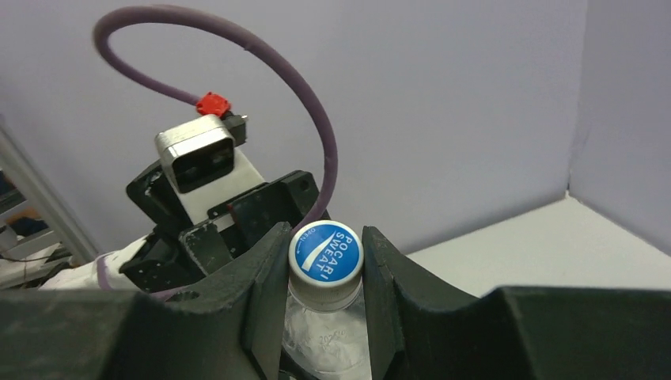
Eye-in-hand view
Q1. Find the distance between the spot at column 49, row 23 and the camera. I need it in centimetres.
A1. approximately 47.2 centimetres

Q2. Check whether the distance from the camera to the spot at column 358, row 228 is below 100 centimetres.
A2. yep

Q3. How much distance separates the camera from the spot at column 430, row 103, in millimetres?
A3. approximately 654 millimetres

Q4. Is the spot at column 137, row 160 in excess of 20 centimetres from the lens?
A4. yep

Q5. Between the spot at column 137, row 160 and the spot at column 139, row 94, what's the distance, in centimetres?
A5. approximately 11.4 centimetres

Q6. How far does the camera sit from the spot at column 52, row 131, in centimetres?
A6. approximately 53.6 centimetres

